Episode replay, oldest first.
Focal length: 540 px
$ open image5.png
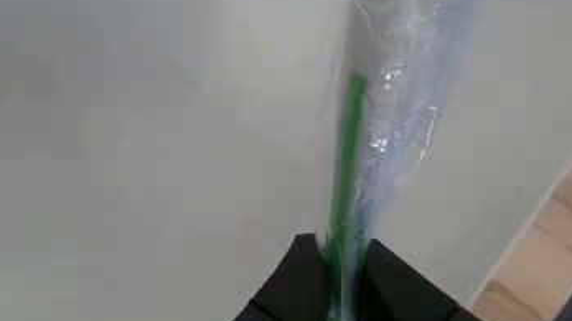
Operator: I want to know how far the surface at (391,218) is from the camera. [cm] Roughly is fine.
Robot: 23 cm
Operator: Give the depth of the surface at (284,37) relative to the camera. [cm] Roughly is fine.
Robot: 18 cm
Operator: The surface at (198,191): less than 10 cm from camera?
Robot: no
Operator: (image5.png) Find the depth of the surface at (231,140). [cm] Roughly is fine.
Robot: 19 cm
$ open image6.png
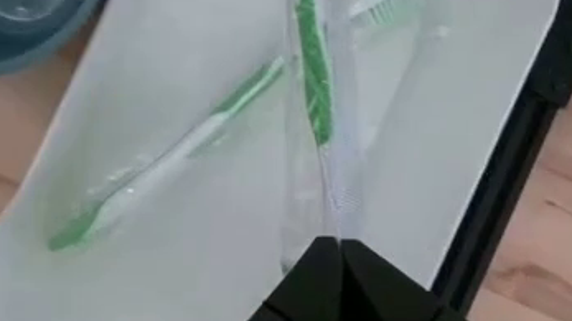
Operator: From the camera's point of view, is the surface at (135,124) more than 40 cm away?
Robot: no
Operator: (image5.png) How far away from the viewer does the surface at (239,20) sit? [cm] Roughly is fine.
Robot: 17 cm
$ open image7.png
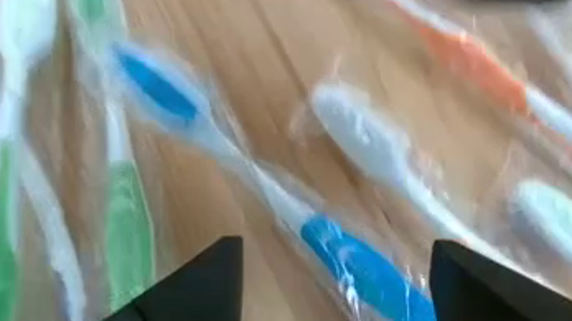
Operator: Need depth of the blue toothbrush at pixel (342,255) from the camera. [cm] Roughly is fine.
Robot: 14 cm
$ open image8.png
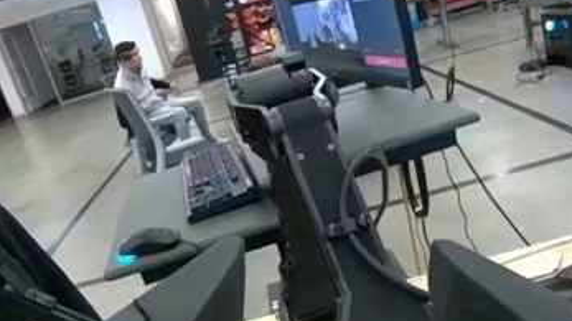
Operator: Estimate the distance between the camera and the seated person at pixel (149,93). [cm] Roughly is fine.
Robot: 344 cm
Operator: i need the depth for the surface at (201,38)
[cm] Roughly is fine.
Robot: 517 cm
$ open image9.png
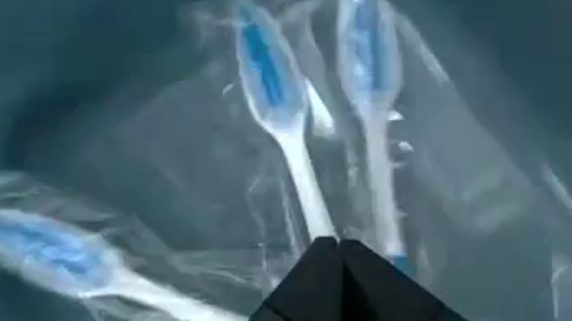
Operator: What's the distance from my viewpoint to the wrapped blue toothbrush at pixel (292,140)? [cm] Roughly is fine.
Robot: 13 cm
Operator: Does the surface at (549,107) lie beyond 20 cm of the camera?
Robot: no
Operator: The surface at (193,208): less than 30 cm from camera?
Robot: yes
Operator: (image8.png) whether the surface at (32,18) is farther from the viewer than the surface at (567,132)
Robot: yes
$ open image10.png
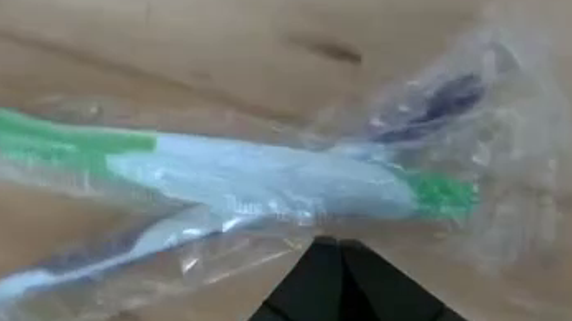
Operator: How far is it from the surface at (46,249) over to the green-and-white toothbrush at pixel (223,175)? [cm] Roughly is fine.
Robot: 6 cm
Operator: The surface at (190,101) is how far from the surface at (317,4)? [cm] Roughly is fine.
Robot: 4 cm
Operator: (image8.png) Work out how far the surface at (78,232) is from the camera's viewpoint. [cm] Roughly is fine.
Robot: 374 cm
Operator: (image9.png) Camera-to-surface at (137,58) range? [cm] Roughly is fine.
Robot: 14 cm
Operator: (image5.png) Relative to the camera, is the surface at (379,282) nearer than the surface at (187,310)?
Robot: yes
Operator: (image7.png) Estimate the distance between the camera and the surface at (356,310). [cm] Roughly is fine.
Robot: 14 cm
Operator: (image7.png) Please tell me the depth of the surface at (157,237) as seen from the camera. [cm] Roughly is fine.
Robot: 14 cm
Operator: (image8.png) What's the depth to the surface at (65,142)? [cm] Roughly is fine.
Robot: 545 cm
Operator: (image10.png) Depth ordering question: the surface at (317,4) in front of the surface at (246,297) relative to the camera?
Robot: yes
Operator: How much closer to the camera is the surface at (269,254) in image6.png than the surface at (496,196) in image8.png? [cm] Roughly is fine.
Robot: 257 cm
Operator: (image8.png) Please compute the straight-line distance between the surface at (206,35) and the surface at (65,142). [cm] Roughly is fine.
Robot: 183 cm
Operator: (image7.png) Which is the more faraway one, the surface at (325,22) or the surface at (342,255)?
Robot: the surface at (325,22)
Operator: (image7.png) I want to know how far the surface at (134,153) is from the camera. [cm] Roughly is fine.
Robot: 14 cm
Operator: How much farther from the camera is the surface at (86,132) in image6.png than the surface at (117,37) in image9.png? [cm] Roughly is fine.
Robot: 9 cm
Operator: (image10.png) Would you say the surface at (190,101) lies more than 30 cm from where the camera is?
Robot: no
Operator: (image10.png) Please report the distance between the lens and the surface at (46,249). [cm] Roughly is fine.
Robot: 14 cm
